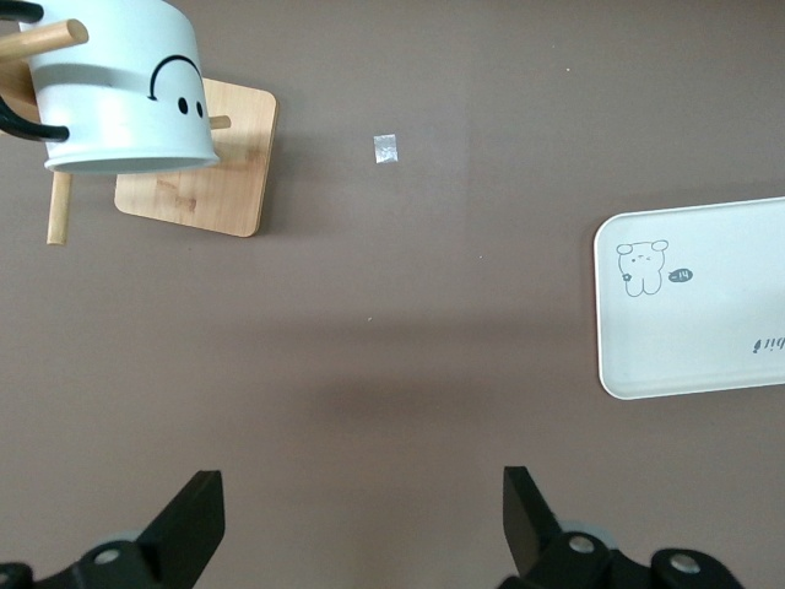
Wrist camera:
**distance from fingertips to the white mug seen at column 120, row 95 (centimeters)? Roughly is fine. Answer in JSON.**
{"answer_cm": 23}

**How much left-right adjustment before the fingers are lined up with the wooden peg seen at column 61, row 183 (centimeters)? Roughly is fine. Answer in JSON. Count right as positive.**
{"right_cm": -20}

**Measured only along the gripper's pointing direction, how far away from the fingertips is the wooden peg seen at column 61, row 183 (centimeters)? Roughly is fine. Answer in JSON.**
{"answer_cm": 14}

**From the tips of the fingers, how far forward along the approach axis is the small pale scrap seen at column 385, row 144 (centimeters)? Roughly is fine. Answer in JSON.**
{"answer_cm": 38}

**up or down in the cam view to aim at the wooden peg seen at column 61, row 183
Answer in JSON.**
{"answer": "up"}

